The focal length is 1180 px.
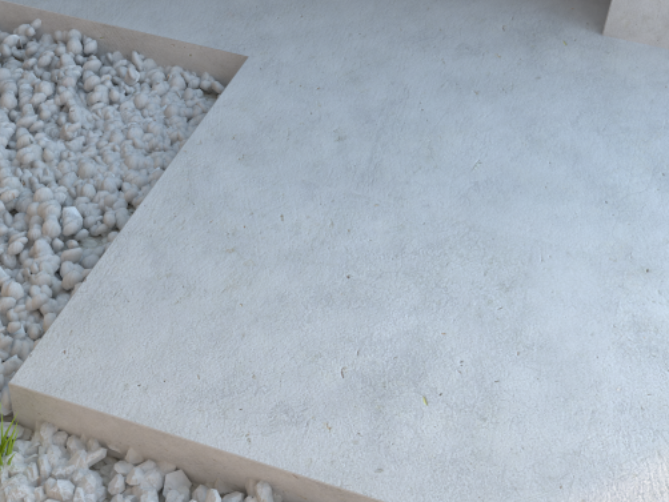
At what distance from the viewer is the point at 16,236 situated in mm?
2443

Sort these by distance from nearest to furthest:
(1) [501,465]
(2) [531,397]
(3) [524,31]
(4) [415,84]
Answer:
(1) [501,465] < (2) [531,397] < (4) [415,84] < (3) [524,31]

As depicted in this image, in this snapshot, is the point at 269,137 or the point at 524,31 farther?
the point at 524,31

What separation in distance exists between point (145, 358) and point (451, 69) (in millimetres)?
1211

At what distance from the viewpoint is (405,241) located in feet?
7.99

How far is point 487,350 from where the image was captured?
7.25ft

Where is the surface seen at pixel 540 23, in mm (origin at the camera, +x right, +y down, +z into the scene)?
(518, -572, 3151)

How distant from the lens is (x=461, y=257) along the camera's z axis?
241 cm

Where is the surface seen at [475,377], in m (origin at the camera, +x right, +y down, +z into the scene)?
(0.25, 0.23, 2.15)

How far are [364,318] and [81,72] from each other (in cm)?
113

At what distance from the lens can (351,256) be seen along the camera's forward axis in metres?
2.39

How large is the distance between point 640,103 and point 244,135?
3.09 feet

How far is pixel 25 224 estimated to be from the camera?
254 cm

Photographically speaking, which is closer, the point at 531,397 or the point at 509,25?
the point at 531,397

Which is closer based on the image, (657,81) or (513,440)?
(513,440)

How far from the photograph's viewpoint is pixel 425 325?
2251 mm

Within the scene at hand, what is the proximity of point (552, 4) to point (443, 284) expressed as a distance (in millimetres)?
1181

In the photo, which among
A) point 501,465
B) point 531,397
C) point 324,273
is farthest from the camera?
point 324,273

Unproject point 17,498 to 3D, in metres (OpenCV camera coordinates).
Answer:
(-0.54, 0.42, 1.95)

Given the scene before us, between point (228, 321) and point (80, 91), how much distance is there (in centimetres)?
99

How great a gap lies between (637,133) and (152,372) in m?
1.32

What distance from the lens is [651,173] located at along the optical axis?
2.68 meters

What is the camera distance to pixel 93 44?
119 inches
